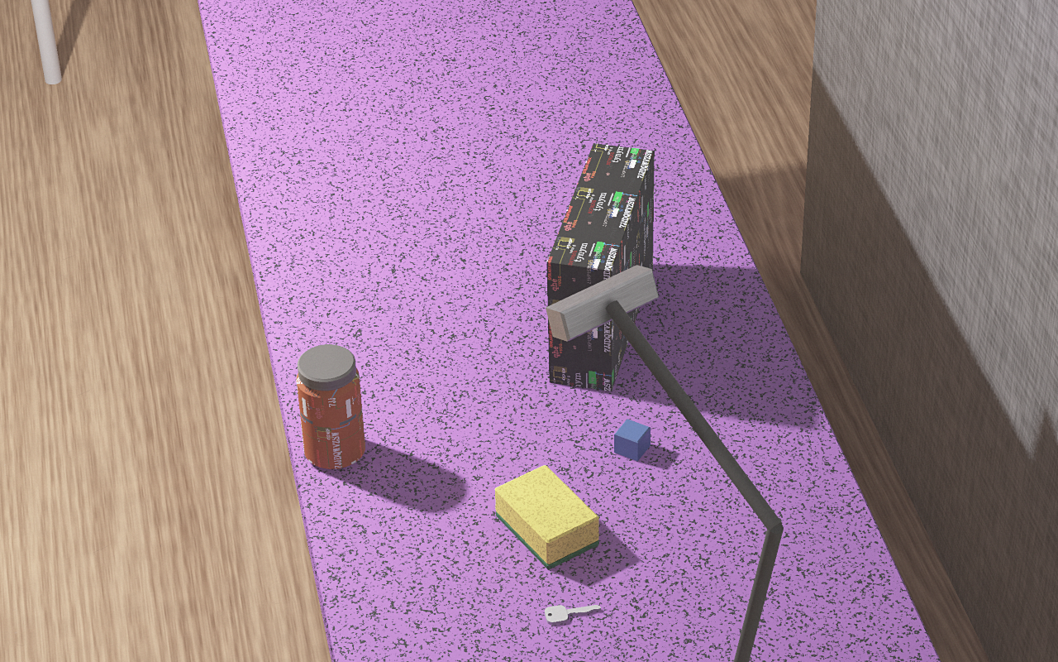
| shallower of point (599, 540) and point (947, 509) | Point (599, 540). |
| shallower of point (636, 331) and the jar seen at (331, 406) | Point (636, 331). |
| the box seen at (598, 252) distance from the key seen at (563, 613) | 1.2ft. |
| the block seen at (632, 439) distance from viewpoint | 7.8ft. |
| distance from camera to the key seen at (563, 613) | 7.3ft. |
